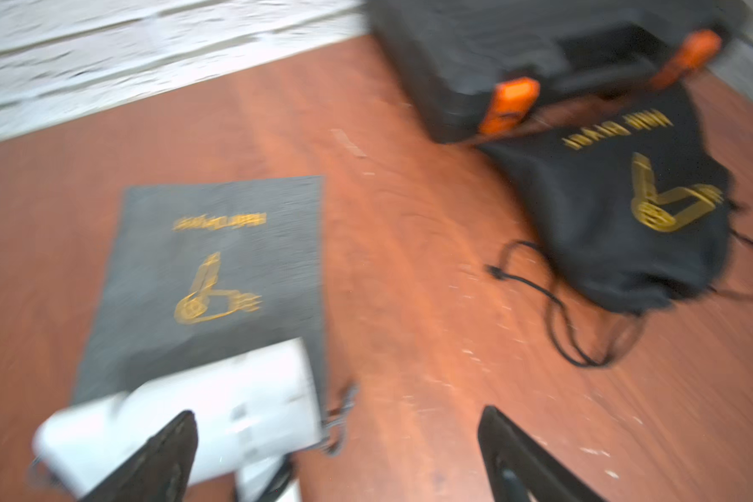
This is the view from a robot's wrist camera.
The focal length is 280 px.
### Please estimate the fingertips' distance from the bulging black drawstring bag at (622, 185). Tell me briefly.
It measures 321 millimetres.

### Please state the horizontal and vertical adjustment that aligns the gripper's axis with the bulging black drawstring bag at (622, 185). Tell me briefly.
It's 255 millimetres to the right and 25 millimetres up.

